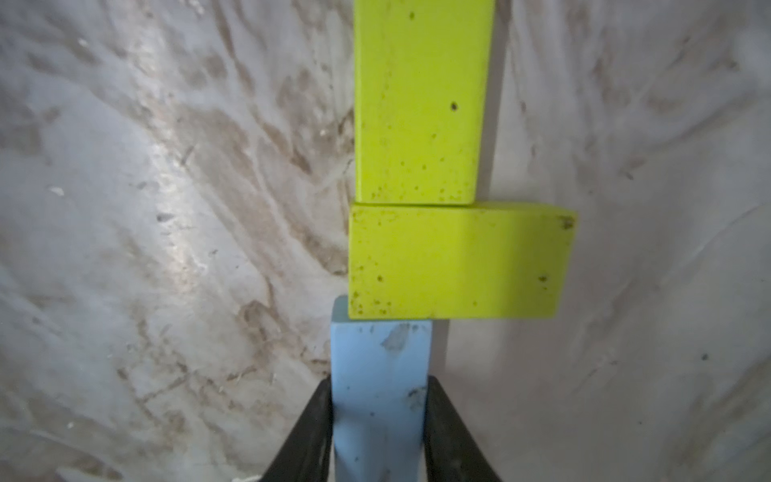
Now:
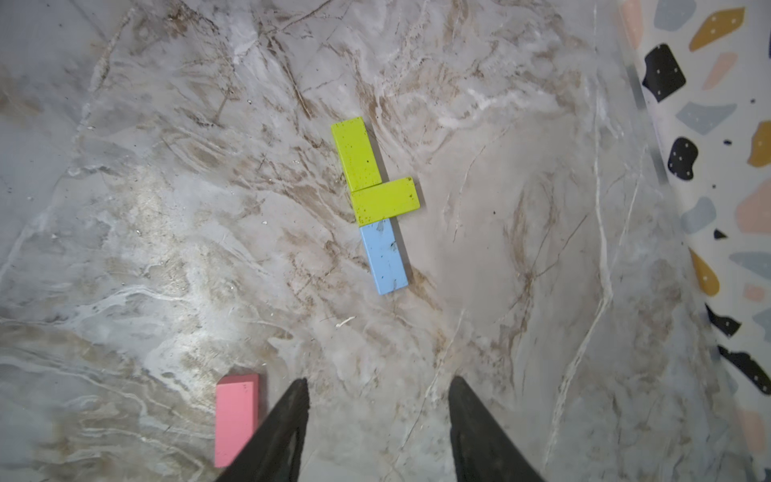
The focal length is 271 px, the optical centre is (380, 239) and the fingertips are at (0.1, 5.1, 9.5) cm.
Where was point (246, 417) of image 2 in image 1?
out of view
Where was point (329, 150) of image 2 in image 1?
[329, 10]
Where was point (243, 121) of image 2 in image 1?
out of view
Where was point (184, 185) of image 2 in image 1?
out of view
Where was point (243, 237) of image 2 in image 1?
out of view
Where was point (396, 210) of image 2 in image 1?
[478, 306]
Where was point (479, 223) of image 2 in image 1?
[655, 370]
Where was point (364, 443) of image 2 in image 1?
out of view
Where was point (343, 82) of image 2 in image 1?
out of view
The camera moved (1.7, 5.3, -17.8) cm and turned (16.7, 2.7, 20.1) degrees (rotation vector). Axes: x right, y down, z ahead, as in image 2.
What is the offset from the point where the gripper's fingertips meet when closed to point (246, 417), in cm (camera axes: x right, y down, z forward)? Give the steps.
Same point in image 1: out of view, so can't triangulate
Estimated depth: about 21.9 cm
Right of the camera: about -10.8 cm
Down from the camera: about 13.5 cm
From the fingertips = (right, down, depth) - fingertips = (-10.8, 13.5, 21.9) - (0.1, 5.1, 9.5) = (-10.9, 8.4, 12.4) cm
Between the fingers? no
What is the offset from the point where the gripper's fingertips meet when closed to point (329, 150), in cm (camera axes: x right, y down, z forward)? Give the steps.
Same point in image 1: (329, 10)
Lens distortion: small
Without the rotation = (329, 10) rotated by (-16.7, -2.7, -20.1) degrees = (273, 145)
Parallax in x = 273 - 329 = -56 px
Pixels from centre = 273 - 380 = -107 px
Depth = (focal length * move right - pixels from centre * move ahead) / parallax = (271 * 1.7 - (-107) * (-17.8)) / (-56) = (460.7 - 1904.6) / (-56) = -1443.9 / (-56) = 25.8 cm
Right of the camera: about -4.9 cm
Down from the camera: about -7.9 cm
From the fingertips = (right, down, depth) - fingertips = (-4.9, -7.9, 25.8) - (0.1, 5.1, 9.5) = (-5.0, -13.0, 16.3) cm
Between the fingers? no
